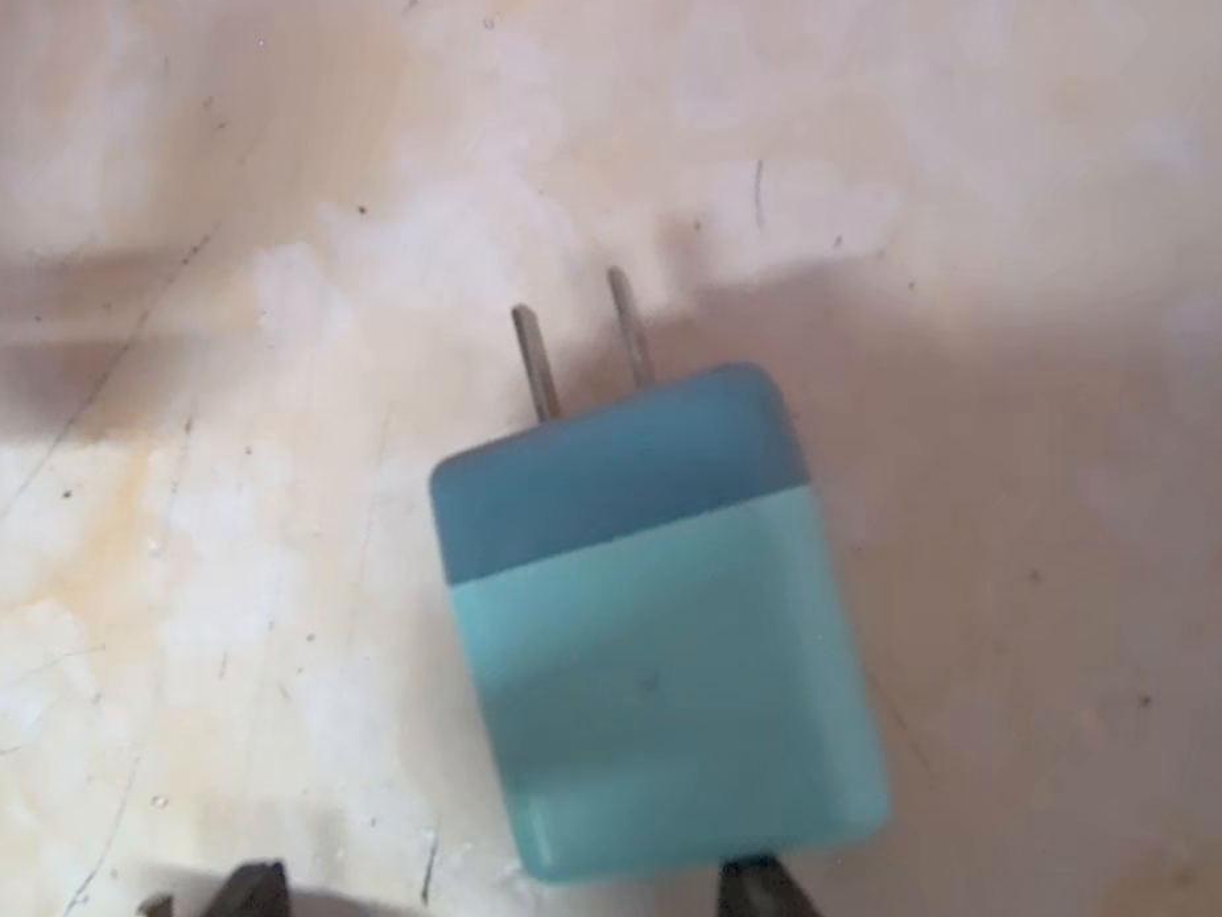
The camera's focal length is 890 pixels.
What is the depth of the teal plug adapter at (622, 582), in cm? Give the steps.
True size ≈ 4.0 cm
Edges: (457, 626), (823, 530)
Apparent size = √((823 - 457)² + (626 - 530)²) = 378 px
Depth = focal length × true size / apparent size = 890 × 4.0 / 378 = 9.4 cm
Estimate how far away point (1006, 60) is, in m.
0.109
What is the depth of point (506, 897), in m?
0.123
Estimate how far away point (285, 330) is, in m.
0.144
